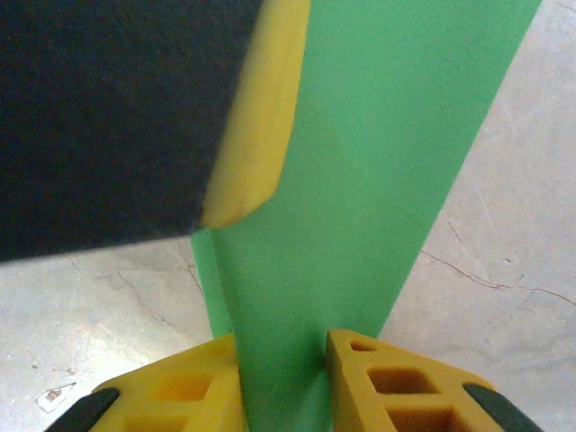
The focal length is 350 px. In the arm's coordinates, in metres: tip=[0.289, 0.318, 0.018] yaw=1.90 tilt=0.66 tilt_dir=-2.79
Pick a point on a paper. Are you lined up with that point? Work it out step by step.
Paper: at (378, 162)
Spot straight below the gripper: (289, 350)
Offset right in the picture ≈ 0.026 m
Offset up in the picture ≈ 0.051 m
Picture right, in the arm's axes = (cos(yaw), sin(yaw)) = (cos(1.90), sin(1.90)) = (-0.323, 0.946)
Picture up, in the arm's axes = (-sin(yaw), cos(yaw)) = (-0.946, -0.323)
Move = offset right × picture right + offset up × picture up = 0.026 × (-0.323, 0.946) + 0.051 × (-0.946, -0.323) = (-0.057, 0.008) m
Target = tip + move = (0.289, 0.318) + (-0.057, 0.008) = (0.232, 0.326) m
Distance to move = √((-0.057)² + 0.008²) = 0.058 m
Lined up (within 0.02 m)? 0.058 ≥ 0.02, so no
